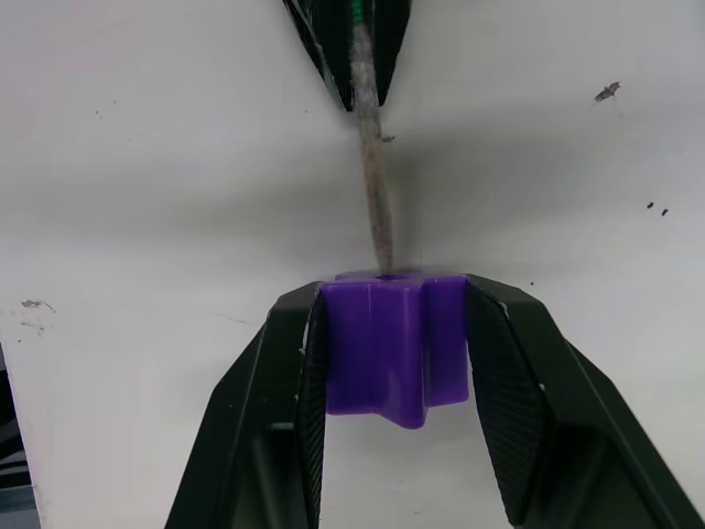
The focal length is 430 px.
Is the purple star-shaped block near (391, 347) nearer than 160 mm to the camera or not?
yes
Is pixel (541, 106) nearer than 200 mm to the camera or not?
yes
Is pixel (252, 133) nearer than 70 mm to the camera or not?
no
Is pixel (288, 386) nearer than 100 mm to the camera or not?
yes
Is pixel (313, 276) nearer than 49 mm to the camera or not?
no
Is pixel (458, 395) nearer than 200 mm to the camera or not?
yes
